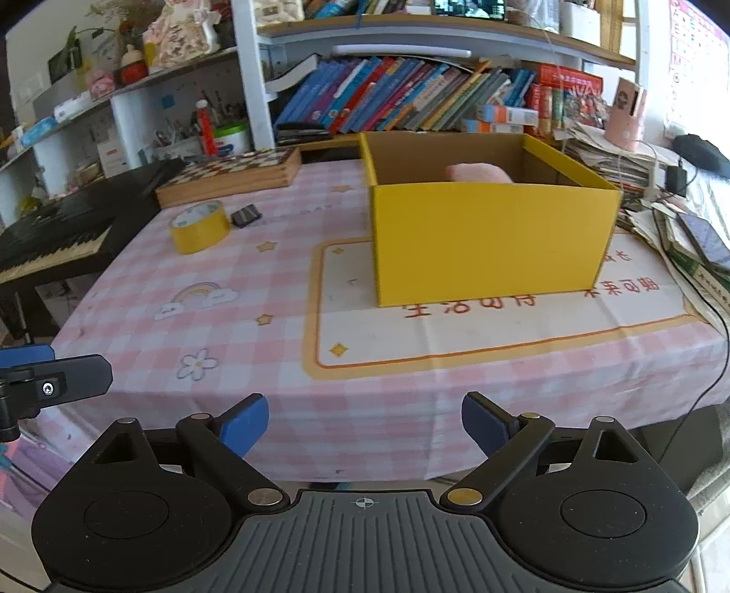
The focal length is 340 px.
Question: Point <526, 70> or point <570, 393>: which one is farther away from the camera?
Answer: point <526, 70>

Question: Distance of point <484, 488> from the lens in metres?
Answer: about 0.057 m

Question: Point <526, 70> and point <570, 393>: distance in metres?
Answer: about 0.803 m

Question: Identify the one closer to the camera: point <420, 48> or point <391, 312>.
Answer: point <391, 312>

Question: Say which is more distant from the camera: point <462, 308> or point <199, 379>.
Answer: point <462, 308>

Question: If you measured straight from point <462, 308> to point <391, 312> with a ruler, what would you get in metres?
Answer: about 0.067 m

